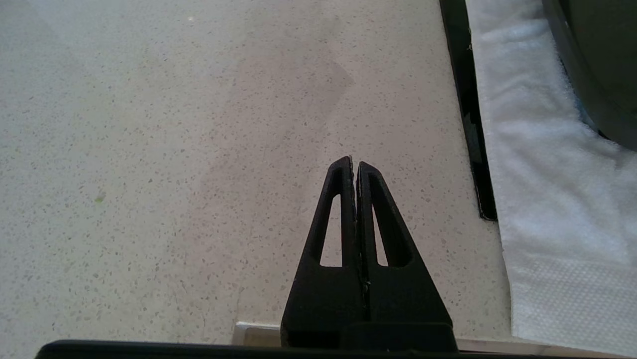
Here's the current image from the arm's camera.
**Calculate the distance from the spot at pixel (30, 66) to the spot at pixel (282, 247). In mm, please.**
Approx. 403 millimeters.

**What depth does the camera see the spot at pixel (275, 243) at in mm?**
Approx. 297 millimeters.

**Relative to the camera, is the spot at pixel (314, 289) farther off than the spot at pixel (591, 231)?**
No.

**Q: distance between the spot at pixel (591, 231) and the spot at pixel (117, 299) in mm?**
Approx. 417 millimeters.

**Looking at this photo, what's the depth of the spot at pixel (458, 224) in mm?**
Approx. 290 millimeters.

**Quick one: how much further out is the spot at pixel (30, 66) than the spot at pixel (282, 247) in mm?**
Approx. 107 millimeters.

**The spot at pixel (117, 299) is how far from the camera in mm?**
Approx. 282 millimeters.

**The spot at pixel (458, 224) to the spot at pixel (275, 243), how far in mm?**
Approx. 166 millimeters.

